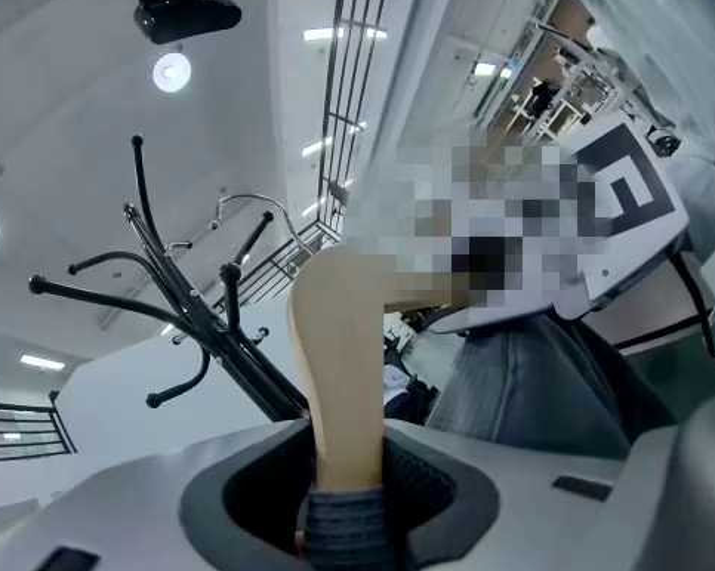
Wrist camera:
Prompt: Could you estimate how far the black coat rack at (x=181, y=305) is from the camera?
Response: 0.28 m

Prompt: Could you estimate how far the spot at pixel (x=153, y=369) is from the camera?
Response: 1.84 m

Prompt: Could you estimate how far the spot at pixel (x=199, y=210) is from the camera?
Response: 4.28 m

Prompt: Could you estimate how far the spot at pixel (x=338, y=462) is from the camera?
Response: 0.08 m

